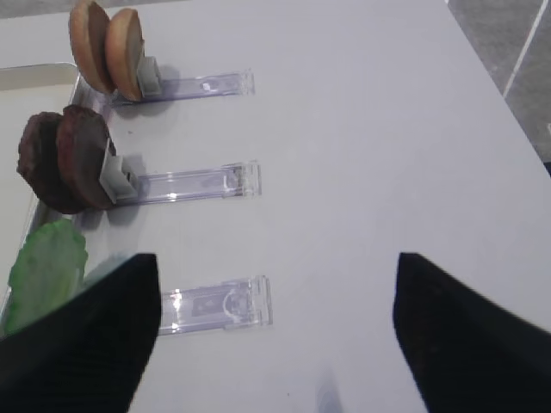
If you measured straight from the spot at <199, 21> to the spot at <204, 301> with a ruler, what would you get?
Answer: The distance is about 41.9cm.
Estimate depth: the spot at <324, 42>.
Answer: I'd say 54.6cm.
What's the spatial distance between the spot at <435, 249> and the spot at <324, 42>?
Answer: Roughly 31.7cm in a straight line.
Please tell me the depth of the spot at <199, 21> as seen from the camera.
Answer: Approximately 59.2cm.
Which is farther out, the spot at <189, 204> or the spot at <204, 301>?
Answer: I'd go with the spot at <189, 204>.
